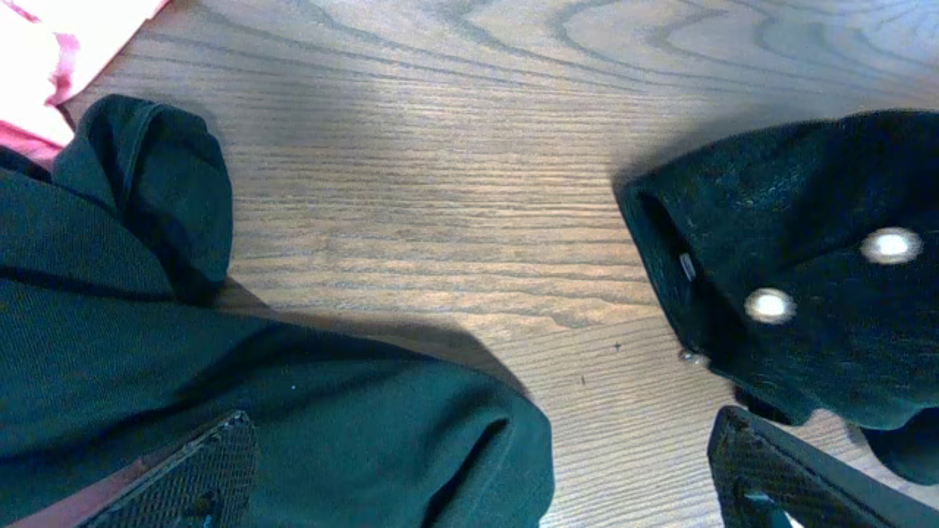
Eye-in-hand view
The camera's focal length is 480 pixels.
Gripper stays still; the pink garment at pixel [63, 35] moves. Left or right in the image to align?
right
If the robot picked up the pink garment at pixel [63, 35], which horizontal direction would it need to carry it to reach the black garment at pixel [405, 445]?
right
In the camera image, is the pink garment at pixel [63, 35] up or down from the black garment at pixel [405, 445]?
up
